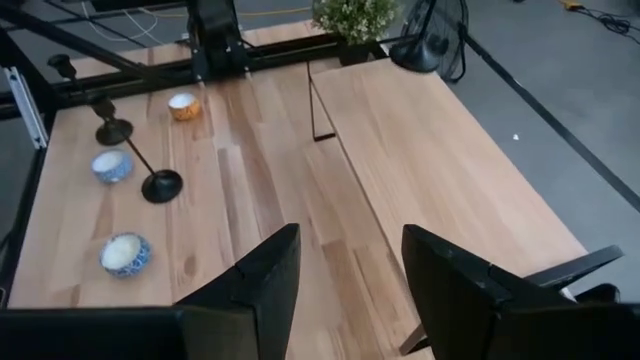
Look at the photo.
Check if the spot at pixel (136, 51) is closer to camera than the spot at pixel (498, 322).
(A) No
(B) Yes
A
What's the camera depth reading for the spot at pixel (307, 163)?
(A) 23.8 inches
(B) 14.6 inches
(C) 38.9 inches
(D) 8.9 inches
A
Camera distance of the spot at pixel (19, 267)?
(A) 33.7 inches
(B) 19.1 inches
B
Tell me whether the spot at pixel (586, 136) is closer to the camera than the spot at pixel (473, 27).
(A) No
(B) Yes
B
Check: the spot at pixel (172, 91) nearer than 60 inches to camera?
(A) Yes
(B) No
A
